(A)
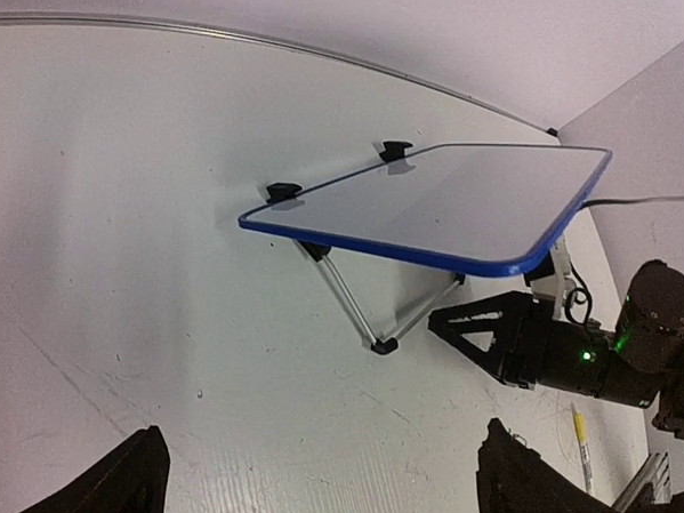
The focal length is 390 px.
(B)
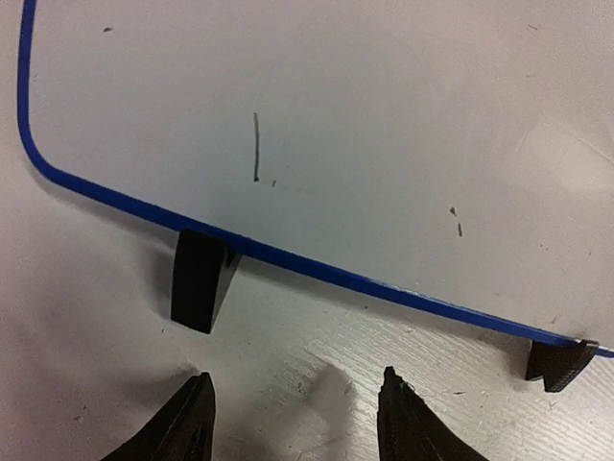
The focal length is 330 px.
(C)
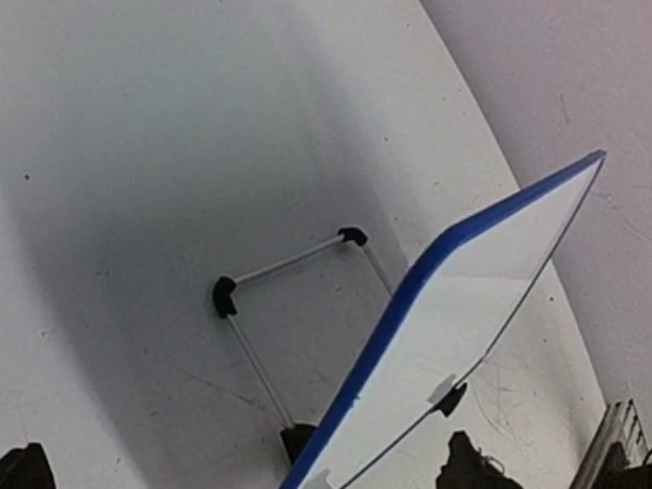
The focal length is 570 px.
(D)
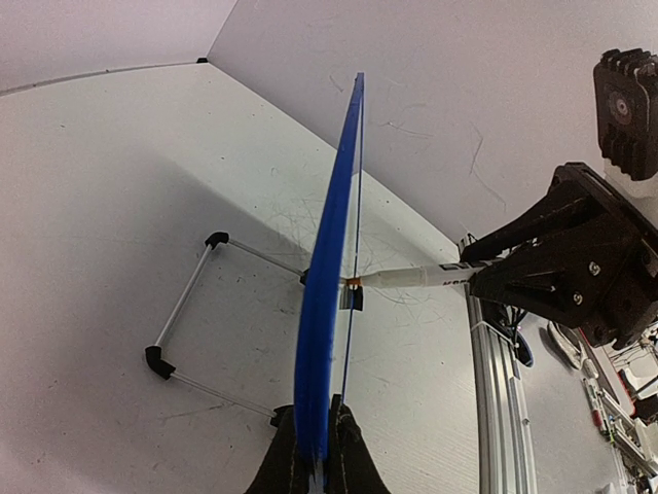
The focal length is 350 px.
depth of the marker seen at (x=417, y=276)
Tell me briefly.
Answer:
15.3 cm from the camera.
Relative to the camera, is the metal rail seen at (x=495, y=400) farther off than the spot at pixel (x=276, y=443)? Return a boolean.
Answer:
True
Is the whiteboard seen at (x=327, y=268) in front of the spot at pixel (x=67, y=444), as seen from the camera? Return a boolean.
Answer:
True
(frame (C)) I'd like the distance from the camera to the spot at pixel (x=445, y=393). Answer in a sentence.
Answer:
It's roughly 42.0 cm from the lens.
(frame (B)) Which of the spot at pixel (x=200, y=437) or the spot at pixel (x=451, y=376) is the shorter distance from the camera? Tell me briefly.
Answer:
The spot at pixel (x=200, y=437), it seems.
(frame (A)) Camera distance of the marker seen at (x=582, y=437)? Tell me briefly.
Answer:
Maybe 43.3 cm.
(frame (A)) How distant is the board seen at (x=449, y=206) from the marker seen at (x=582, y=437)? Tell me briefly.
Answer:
44.6 cm
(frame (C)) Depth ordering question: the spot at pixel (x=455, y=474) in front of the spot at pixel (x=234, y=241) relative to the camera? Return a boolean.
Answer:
True
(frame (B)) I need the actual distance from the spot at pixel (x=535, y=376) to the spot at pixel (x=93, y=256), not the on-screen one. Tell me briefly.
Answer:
Close to 20.0 cm.
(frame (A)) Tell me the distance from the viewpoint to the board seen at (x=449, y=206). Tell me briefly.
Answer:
Approximately 22.2 cm.
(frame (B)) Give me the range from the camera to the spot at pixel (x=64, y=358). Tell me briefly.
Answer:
Maybe 8.8 cm.
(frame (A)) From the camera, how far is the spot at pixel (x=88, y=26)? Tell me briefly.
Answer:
Somewhere near 30.3 cm.
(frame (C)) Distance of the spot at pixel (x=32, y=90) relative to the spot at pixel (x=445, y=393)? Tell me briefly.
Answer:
35.9 cm
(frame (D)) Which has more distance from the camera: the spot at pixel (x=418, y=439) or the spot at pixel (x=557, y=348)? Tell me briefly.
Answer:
Farther: the spot at pixel (x=557, y=348)
